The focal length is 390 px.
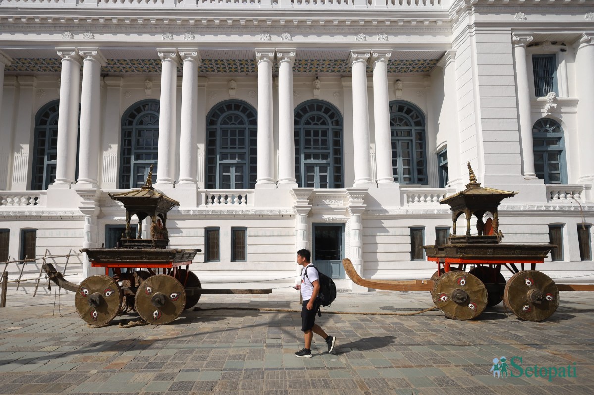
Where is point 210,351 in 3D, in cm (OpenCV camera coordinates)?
(-149, 267, 675)

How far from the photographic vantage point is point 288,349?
6859mm

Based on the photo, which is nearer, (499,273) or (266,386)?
(266,386)

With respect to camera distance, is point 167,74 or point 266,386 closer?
point 266,386

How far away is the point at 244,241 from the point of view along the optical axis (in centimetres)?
1689

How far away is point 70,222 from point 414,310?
572 inches

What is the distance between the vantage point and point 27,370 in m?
5.77

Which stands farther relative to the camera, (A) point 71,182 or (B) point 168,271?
(A) point 71,182

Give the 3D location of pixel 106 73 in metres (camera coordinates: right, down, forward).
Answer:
(-10.17, -6.59, 20.81)

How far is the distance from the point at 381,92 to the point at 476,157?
5.27 m

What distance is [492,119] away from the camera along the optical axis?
1712 cm

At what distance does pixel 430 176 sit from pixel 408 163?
4.41 feet

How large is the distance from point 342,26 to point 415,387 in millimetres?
17364

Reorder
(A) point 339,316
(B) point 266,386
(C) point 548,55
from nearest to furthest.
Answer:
(B) point 266,386 → (A) point 339,316 → (C) point 548,55

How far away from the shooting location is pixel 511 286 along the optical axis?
8.84 meters

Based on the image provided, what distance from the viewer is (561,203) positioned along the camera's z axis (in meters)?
16.7

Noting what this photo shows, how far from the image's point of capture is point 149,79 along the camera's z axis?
21.2 meters

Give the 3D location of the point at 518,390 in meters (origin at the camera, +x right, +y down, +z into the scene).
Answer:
(2.80, 2.44, 4.93)

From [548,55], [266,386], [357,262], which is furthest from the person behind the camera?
[548,55]

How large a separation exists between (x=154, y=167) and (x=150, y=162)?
55 cm

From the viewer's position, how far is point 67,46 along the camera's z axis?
18.2 m

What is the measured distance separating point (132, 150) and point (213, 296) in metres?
10.6

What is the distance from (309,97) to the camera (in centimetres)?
2162
